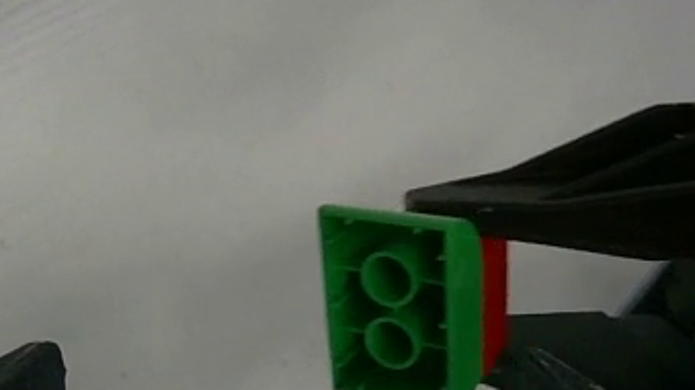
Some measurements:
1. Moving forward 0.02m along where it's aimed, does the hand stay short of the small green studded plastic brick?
Yep.
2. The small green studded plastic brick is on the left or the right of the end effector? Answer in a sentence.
The side of the gripper that the small green studded plastic brick is on is the right.
